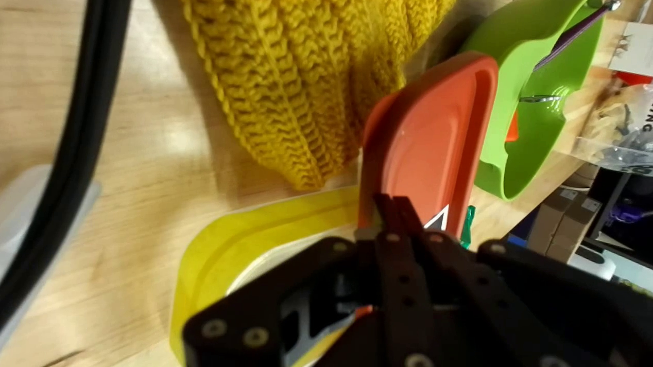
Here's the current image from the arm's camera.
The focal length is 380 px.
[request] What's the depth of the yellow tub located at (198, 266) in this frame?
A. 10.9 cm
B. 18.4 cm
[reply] B. 18.4 cm
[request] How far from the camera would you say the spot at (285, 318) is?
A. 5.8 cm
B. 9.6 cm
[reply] B. 9.6 cm
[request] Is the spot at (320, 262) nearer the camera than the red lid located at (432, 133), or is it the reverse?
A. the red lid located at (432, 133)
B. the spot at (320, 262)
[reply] B. the spot at (320, 262)
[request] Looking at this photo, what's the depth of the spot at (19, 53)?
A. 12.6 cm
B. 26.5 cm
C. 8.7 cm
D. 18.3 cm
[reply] A. 12.6 cm
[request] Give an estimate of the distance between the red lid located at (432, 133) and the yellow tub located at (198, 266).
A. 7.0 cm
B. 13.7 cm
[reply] B. 13.7 cm
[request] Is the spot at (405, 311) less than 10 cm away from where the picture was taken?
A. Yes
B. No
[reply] A. Yes
